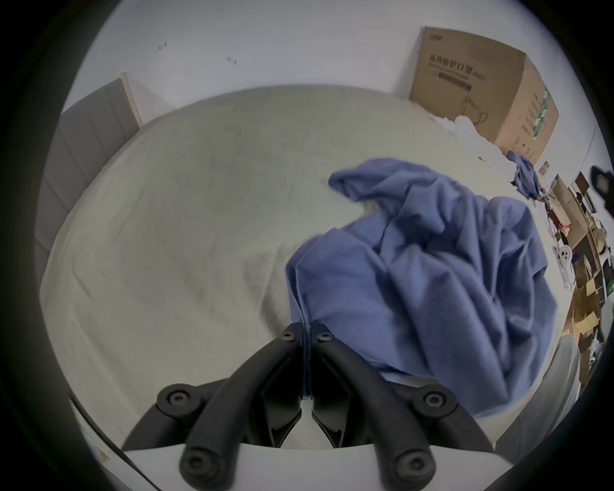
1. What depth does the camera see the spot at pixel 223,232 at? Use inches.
6.8 inches
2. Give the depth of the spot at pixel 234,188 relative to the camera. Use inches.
8.2 inches
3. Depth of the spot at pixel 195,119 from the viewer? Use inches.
15.3 inches
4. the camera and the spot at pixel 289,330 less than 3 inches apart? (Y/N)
N
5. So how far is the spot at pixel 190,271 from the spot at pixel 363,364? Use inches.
6.5 inches
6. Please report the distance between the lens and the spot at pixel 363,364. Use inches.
2.5 inches
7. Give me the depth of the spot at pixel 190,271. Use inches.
5.9 inches
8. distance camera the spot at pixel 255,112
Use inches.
14.6 inches
